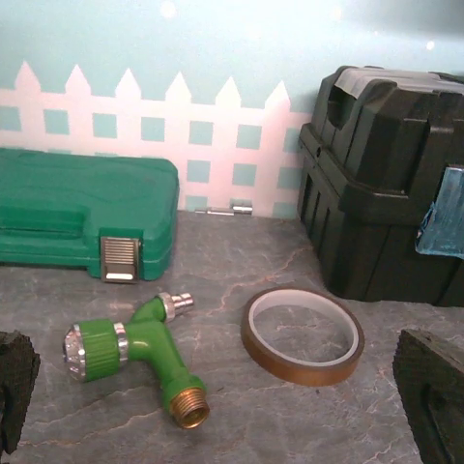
The tape roll has a width of 88mm.
The black toolbox at [409, 198] lies at a distance from the tape roll at [291, 369] of about 148mm.
